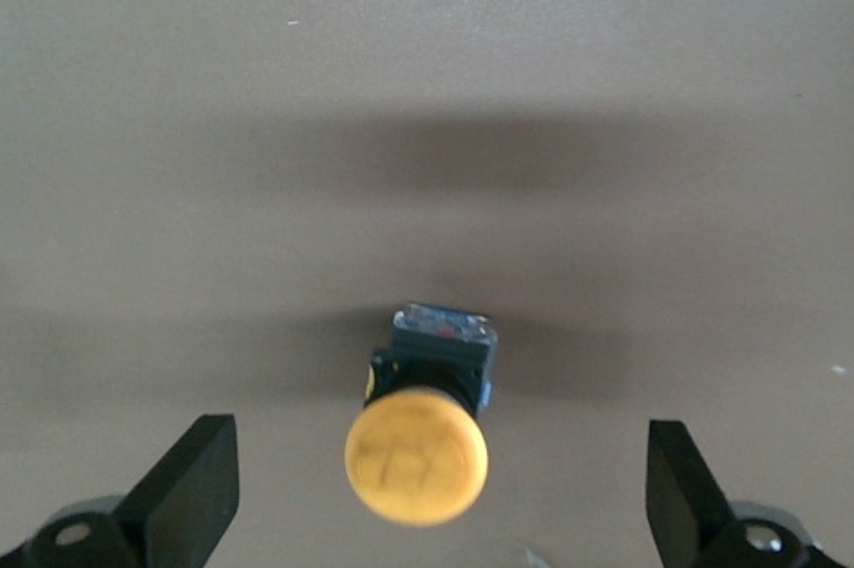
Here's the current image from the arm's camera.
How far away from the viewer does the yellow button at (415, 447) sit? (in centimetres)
18.6 cm
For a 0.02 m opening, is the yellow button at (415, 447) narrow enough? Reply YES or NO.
NO
